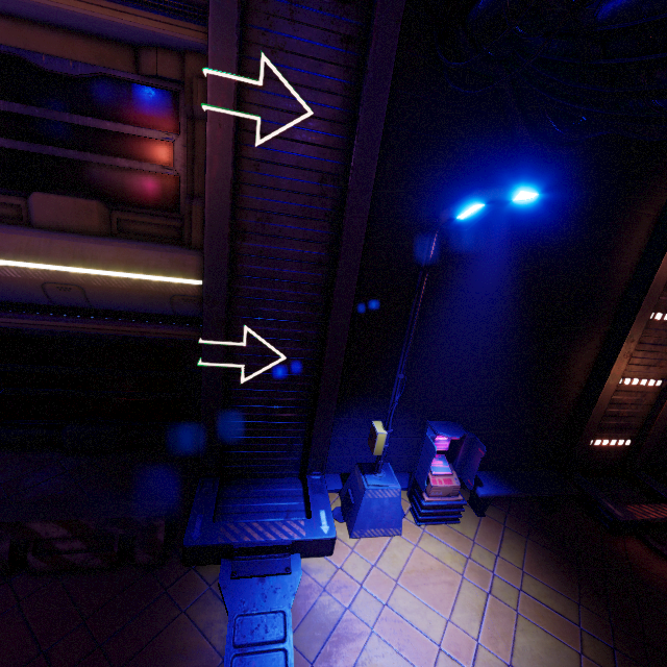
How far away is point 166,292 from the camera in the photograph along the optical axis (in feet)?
18.4

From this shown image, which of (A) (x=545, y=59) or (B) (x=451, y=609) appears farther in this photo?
(B) (x=451, y=609)

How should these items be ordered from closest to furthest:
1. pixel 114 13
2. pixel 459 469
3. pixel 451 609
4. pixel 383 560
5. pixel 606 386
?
1. pixel 114 13
2. pixel 451 609
3. pixel 383 560
4. pixel 459 469
5. pixel 606 386

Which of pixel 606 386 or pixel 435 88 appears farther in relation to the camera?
pixel 606 386

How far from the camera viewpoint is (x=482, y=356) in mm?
7270

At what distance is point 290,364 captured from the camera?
20.7 feet

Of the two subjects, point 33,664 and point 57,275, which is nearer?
point 33,664

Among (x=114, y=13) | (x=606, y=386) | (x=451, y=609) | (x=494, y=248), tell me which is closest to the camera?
(x=114, y=13)

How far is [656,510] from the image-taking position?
7594 millimetres

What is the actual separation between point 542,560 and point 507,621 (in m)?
1.73

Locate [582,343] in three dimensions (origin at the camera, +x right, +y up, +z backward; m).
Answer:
(5.69, -0.23, -7.64)

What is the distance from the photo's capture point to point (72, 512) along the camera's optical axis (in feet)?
16.5

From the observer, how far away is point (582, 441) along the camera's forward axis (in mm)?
8180

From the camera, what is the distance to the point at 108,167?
591 cm

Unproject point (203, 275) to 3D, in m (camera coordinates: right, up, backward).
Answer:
(-2.05, 0.91, -5.27)

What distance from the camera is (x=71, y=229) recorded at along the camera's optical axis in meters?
5.81

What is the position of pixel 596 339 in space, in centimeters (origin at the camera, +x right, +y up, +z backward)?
(605, -13, -767)

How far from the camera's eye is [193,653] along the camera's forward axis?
4359 mm

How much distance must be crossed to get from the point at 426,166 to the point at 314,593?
7.23 metres

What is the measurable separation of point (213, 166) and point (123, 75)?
8.39 ft

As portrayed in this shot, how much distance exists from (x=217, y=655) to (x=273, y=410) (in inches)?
138

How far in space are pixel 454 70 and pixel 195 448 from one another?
8.70m

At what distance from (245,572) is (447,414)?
16.6ft
